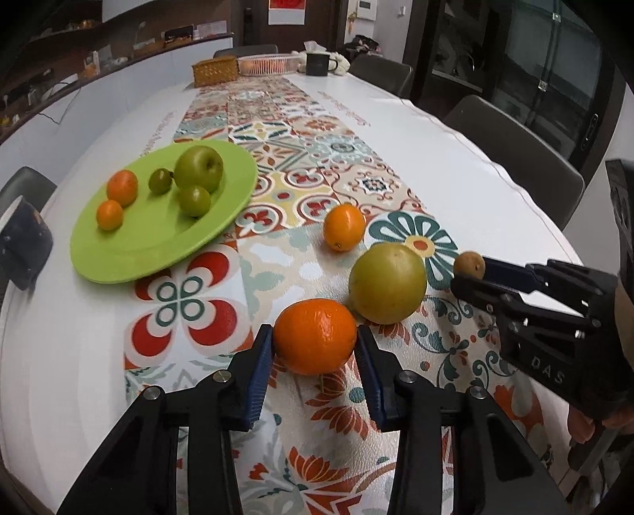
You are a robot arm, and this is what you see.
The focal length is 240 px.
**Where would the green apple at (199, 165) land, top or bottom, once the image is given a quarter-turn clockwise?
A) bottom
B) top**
B)

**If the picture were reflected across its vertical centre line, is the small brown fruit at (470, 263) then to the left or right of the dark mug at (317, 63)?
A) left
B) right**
A)

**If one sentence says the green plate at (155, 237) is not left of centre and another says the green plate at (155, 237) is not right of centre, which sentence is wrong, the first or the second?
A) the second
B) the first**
B)

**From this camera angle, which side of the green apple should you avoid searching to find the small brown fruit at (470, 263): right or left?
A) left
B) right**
A)

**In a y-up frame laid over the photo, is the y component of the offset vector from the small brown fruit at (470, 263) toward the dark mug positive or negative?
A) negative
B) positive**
B)

